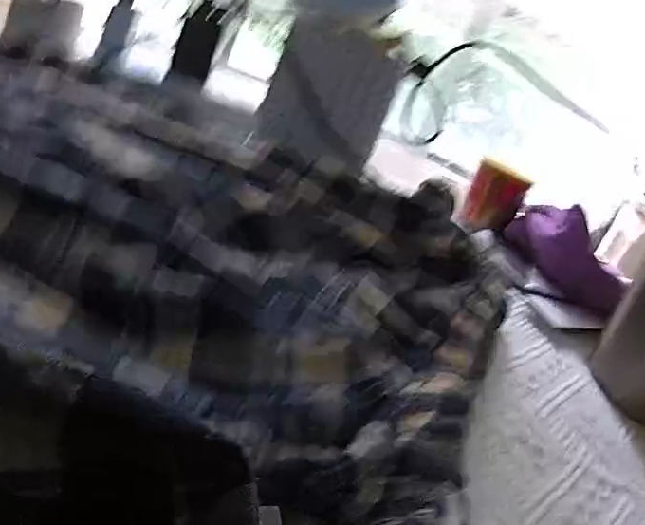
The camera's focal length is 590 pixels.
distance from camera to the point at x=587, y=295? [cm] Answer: 40 centimetres
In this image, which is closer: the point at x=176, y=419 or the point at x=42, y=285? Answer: The point at x=176, y=419
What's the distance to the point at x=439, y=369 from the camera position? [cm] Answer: 22 centimetres
